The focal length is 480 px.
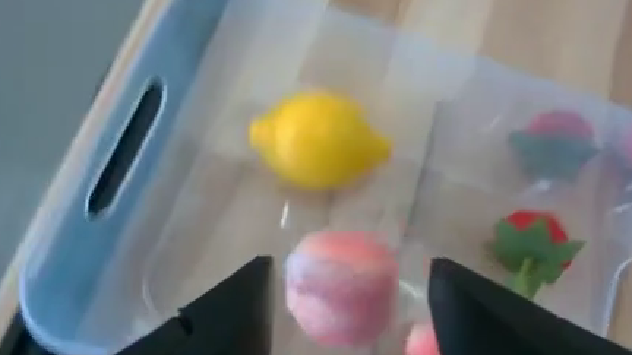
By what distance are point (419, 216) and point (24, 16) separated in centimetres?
124.6

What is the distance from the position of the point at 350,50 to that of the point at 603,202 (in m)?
0.151

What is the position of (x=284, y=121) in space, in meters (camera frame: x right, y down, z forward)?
(-0.013, -0.023, 0.197)

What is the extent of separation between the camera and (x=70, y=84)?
1.082m

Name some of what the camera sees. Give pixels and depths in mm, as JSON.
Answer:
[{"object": "yellow lemon", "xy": [318, 140], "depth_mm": 198}, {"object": "pink fruit", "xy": [338, 287], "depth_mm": 103}]

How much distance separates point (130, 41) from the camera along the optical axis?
9.73 inches

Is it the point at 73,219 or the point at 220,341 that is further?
the point at 73,219

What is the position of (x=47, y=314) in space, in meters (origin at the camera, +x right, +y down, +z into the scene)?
(-0.081, 0.042, 0.140)

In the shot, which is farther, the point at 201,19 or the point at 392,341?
the point at 392,341

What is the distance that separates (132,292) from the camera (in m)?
0.209

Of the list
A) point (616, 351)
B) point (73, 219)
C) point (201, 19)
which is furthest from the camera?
point (201, 19)

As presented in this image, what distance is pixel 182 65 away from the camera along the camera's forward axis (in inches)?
7.51

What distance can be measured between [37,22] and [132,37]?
3.590 ft

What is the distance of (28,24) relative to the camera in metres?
1.130

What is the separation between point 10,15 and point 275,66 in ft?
3.882

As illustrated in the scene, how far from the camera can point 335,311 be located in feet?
0.342

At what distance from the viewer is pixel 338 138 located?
0.201 metres

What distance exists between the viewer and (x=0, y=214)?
988 mm
